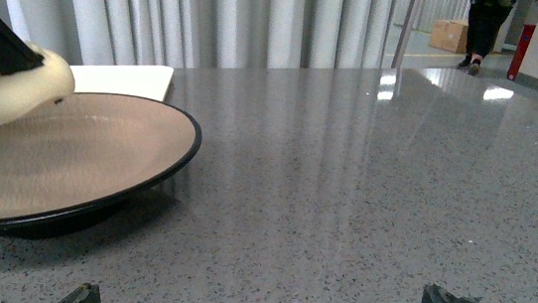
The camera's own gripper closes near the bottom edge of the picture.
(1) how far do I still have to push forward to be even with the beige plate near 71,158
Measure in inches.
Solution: About 8.8 inches.
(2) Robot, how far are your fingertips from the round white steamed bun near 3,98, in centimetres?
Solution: About 26.2 centimetres.
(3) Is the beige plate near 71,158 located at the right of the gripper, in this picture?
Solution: No.
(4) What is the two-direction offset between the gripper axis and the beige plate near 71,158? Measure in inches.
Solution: 5.2 inches left and 2.3 inches down.
